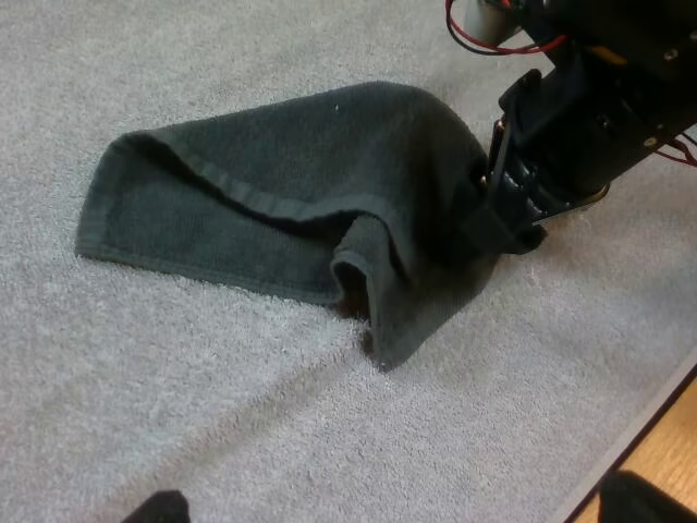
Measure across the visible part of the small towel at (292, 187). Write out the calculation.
Actual span ≈ 21.1 cm
Edges: (141, 131), (494, 263)
Apparent span = √((494 − 141)² + (263 − 131)²) = 377 px
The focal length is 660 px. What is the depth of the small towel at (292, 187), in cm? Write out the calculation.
Distance from the camera = focal length × actual span / apparent span = 660 × 21.1 / 377 = 36.9 cm
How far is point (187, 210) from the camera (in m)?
0.36
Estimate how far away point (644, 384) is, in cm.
39.8
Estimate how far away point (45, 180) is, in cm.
35.8
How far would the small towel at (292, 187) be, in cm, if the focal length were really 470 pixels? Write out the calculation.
Distance from the camera = focal length × actual span / apparent span = 470 × 21.1 / 377 = 26.3 cm
